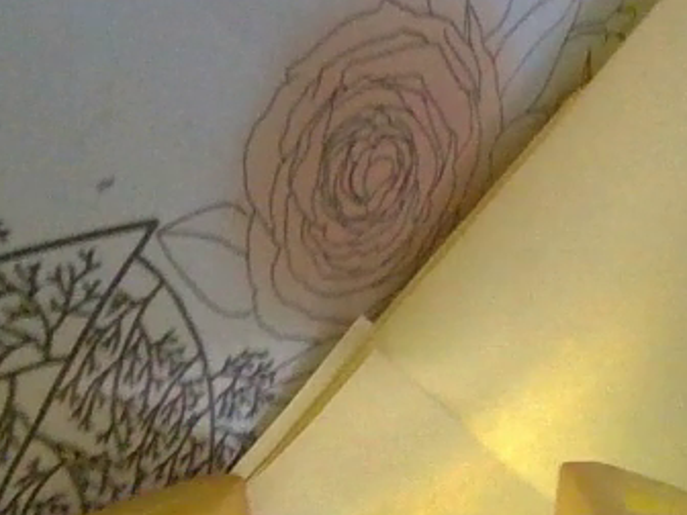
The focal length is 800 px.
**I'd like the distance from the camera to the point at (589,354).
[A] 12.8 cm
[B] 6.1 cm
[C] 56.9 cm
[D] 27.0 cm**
[A] 12.8 cm

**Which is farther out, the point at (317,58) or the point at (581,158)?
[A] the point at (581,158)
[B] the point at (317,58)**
[A] the point at (581,158)

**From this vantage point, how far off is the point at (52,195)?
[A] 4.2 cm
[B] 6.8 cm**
[B] 6.8 cm

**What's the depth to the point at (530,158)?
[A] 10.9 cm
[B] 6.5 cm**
[A] 10.9 cm

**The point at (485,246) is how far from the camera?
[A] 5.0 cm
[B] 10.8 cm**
[B] 10.8 cm

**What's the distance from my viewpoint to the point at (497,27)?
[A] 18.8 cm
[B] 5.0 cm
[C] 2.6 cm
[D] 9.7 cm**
[D] 9.7 cm

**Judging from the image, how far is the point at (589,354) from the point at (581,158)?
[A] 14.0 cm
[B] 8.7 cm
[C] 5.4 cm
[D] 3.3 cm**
[D] 3.3 cm

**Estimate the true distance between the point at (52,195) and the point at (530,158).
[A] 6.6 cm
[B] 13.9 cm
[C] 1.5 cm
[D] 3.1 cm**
[A] 6.6 cm

